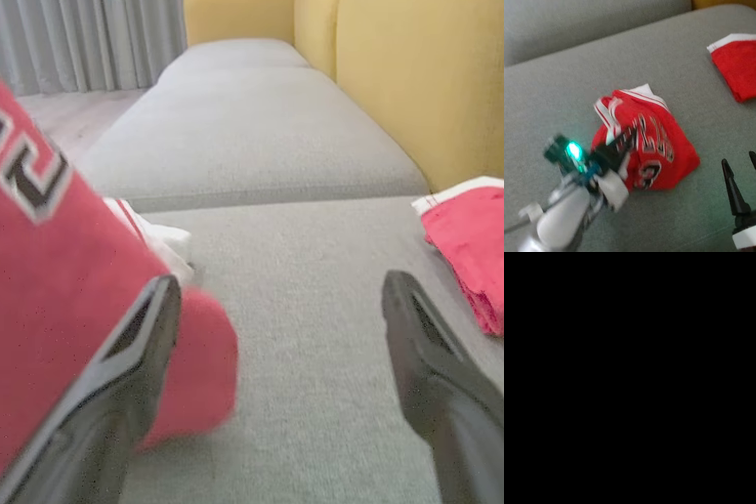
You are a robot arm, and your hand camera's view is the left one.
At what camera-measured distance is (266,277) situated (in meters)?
0.36

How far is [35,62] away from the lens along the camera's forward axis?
11.695ft

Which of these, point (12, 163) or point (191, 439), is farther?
point (191, 439)

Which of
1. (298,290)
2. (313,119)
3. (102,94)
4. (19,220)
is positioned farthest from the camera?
(102,94)

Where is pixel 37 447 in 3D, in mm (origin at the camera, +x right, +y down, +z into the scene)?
(-29, 27, 70)

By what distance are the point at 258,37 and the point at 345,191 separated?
2279 millimetres

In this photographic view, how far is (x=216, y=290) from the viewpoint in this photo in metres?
0.35

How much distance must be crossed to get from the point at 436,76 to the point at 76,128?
88.61 inches

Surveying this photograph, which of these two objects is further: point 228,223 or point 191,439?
point 228,223

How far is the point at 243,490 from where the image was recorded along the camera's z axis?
21.9cm

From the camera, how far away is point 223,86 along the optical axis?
3.942 ft

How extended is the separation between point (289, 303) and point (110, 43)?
3661 millimetres

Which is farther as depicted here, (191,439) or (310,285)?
(310,285)

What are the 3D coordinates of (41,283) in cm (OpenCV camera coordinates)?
(-7.7, 1.2, 18.9)

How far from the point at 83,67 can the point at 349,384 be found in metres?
3.80

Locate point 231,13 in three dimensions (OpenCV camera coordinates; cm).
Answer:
(-11.0, -126.2, 266.9)

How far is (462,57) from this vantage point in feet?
2.10

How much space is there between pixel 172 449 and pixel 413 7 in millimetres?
816

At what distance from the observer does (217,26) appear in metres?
2.71

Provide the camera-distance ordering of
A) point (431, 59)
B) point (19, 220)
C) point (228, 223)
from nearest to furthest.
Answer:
point (19, 220) → point (228, 223) → point (431, 59)

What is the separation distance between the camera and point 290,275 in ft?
1.19

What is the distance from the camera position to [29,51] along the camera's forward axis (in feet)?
11.60

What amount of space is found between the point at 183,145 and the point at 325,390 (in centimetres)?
58.7
